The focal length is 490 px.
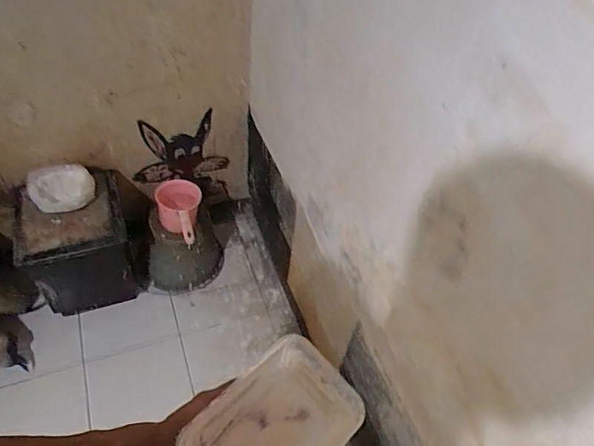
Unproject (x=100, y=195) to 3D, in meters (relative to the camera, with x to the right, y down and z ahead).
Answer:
(-0.520, -0.072, 1.292)

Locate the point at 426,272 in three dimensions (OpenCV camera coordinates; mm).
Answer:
(204, 78, 777)

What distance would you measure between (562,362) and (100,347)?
1335 millimetres

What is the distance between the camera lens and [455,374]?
0.791 meters

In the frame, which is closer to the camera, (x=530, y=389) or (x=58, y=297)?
(x=530, y=389)

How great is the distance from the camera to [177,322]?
1.548 m

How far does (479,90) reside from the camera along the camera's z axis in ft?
1.864

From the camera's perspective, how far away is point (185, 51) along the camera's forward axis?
126.9 centimetres

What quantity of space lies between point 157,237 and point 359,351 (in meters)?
0.697

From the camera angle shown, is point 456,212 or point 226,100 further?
point 226,100

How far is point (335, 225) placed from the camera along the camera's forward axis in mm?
1043

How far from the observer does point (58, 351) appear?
1478 mm

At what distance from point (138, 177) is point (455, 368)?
3.523 feet

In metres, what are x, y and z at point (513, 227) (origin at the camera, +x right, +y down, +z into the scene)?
(0.247, 0.005, 0.566)

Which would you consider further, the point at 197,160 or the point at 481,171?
the point at 197,160

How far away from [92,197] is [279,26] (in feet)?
2.153

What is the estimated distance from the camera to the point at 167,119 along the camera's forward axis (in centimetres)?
140.2

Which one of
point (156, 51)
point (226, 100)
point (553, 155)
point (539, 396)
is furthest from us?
point (226, 100)

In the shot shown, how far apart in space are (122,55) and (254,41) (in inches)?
13.21

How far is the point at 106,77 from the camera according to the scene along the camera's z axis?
1.257 m

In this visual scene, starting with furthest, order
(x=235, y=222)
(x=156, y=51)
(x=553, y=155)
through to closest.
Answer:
(x=235, y=222), (x=156, y=51), (x=553, y=155)

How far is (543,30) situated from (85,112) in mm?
1173

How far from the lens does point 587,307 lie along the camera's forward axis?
0.495 m
